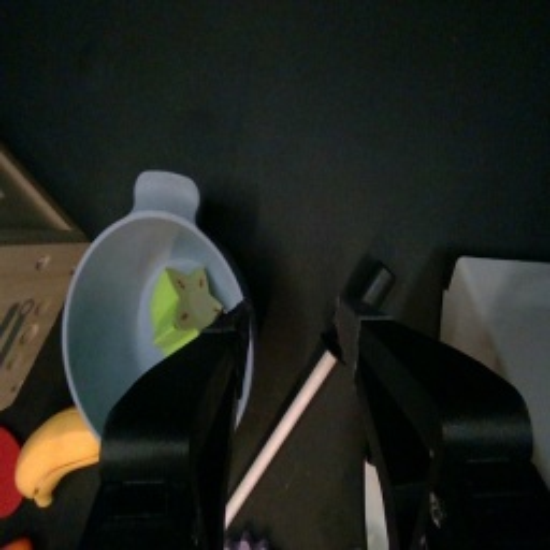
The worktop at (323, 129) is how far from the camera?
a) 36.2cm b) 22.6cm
b
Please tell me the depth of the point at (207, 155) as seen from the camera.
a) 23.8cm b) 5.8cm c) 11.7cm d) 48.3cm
a
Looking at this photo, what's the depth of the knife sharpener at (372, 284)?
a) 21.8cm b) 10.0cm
a
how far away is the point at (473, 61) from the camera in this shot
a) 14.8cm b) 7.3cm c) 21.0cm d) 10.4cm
c
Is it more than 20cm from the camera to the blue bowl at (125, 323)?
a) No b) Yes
b
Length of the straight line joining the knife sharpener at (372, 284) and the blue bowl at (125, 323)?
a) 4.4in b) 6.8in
b
